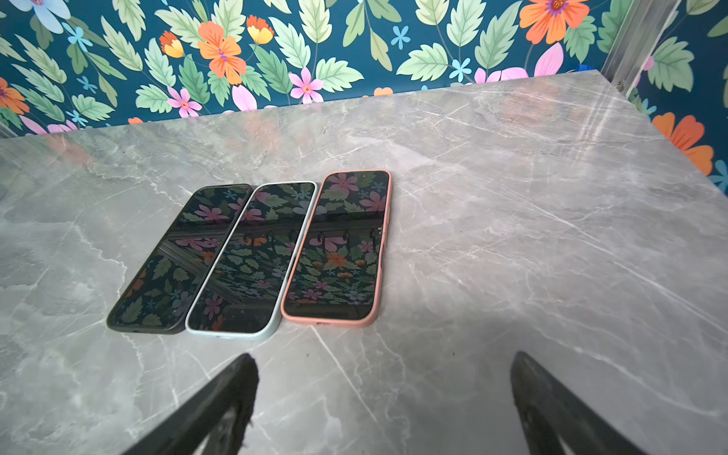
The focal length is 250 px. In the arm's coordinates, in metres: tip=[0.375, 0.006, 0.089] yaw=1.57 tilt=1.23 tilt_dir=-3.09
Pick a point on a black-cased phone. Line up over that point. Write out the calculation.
Black-cased phone: pixel (179, 260)
Spot straight below the gripper: (397, 407)
Offset right in the picture ~ -0.194 m
Offset up in the picture ~ 0.110 m
Picture right, in the arm's axes = (cos(yaw), sin(yaw)) = (cos(1.57), sin(1.57)) = (0.001, 1.000)
Picture up, in the arm's axes = (-sin(yaw), cos(yaw)) = (-1.000, 0.001)
Move = offset right * picture right + offset up * picture up = -0.194 * (0.001, 1.000) + 0.110 * (-1.000, 0.001) = (-0.110, -0.194) m
Goal = tip + move = (0.375, 0.006) + (-0.110, -0.194) = (0.265, -0.188) m
Length of the move = sqrt((-0.110)**2 + (-0.194)**2) = 0.223 m
Lined up already (within 0.02 m)? 0.223 >= 0.02, so no
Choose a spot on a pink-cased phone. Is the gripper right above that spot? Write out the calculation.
Pink-cased phone: pixel (338, 243)
Spot straight below the gripper: (397, 407)
Offset right in the picture ~ -0.043 m
Offset up in the picture ~ 0.108 m
Picture right, in the arm's axes = (cos(yaw), sin(yaw)) = (cos(1.57), sin(1.57)) = (0.001, 1.000)
Picture up, in the arm's axes = (-sin(yaw), cos(yaw)) = (-1.000, 0.001)
Move = offset right * picture right + offset up * picture up = -0.043 * (0.001, 1.000) + 0.108 * (-1.000, 0.001) = (-0.108, -0.043) m
Goal = tip + move = (0.375, 0.006) + (-0.108, -0.043) = (0.267, -0.037) m
Length of the move = sqrt((-0.108)**2 + (-0.043)**2) = 0.116 m
Lined up (within 0.02 m)? 0.116 >= 0.02, so no
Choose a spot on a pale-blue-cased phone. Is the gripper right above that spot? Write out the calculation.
Pale-blue-cased phone: pixel (252, 258)
Spot straight below the gripper: (397, 407)
Offset right in the picture ~ -0.120 m
Offset up in the picture ~ 0.103 m
Picture right, in the arm's axes = (cos(yaw), sin(yaw)) = (cos(1.57), sin(1.57)) = (0.001, 1.000)
Picture up, in the arm's axes = (-sin(yaw), cos(yaw)) = (-1.000, 0.001)
Move = offset right * picture right + offset up * picture up = -0.120 * (0.001, 1.000) + 0.103 * (-1.000, 0.001) = (-0.103, -0.120) m
Goal = tip + move = (0.375, 0.006) + (-0.103, -0.120) = (0.272, -0.114) m
Length of the move = sqrt((-0.103)**2 + (-0.120)**2) = 0.158 m
Lined up (within 0.02 m)? 0.158 >= 0.02, so no
